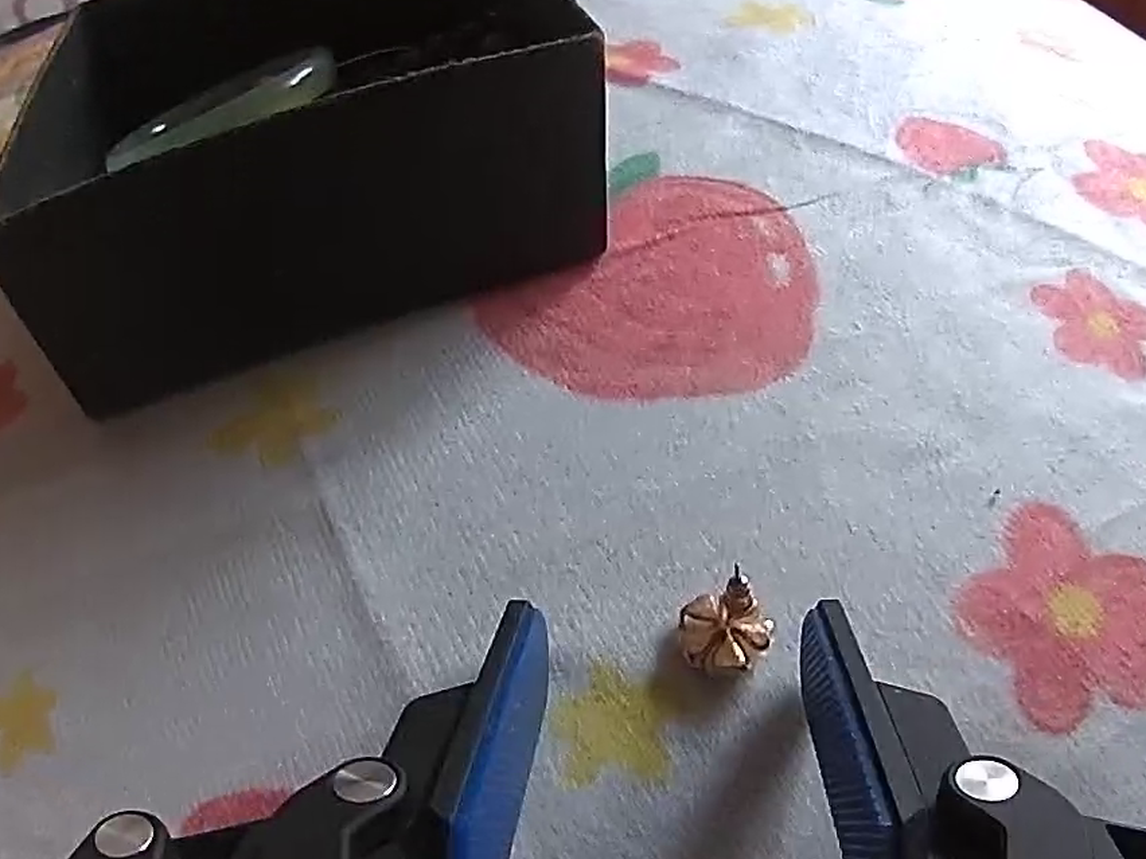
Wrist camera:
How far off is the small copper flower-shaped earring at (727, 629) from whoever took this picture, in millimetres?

Depth: 127 millimetres.

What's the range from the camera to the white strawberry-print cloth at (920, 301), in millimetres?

Maybe 182 millimetres.

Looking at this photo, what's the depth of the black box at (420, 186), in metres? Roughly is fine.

Estimated at 0.15 metres.

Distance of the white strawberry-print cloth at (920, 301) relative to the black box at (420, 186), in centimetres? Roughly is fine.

Approximately 11 centimetres.

